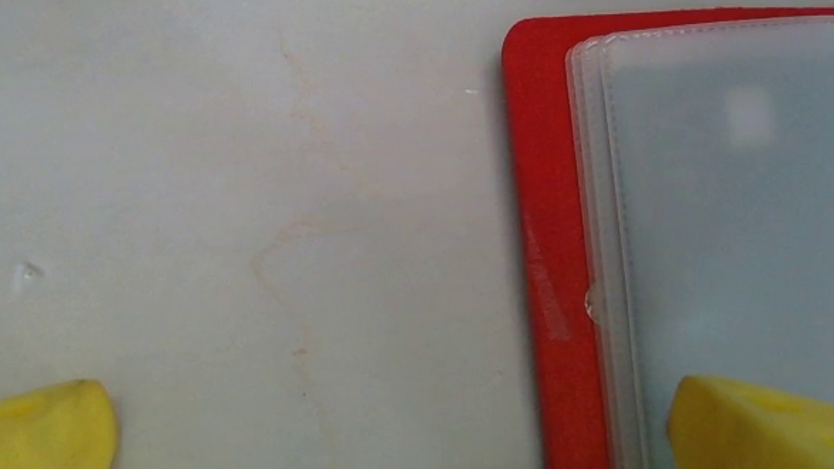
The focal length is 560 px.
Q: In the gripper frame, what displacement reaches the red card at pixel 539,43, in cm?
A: 2.8 to the right, 5.3 up, 3.8 forward
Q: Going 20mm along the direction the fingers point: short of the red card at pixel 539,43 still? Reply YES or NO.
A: YES.
